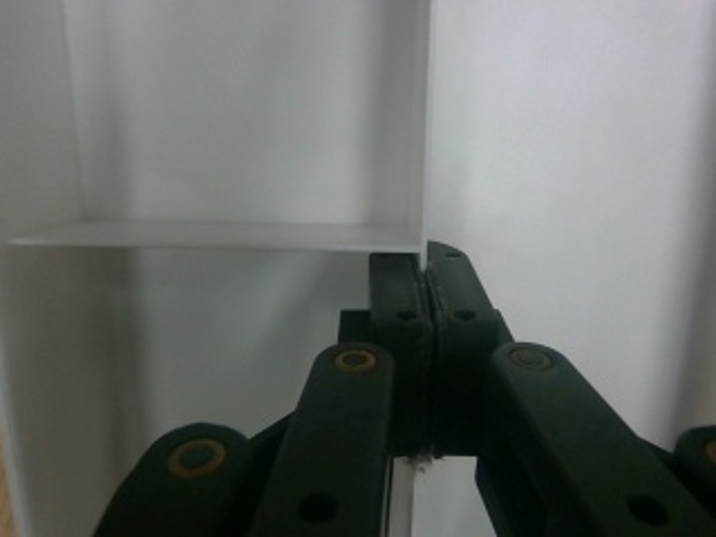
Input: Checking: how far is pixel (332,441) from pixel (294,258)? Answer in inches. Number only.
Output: 4.2
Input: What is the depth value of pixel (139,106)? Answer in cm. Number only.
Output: 15.2
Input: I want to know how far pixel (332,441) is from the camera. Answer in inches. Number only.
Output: 2.3
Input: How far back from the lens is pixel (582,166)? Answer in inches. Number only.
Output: 6.2
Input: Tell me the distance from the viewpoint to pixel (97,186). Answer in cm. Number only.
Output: 15.9
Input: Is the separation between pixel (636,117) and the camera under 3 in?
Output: no
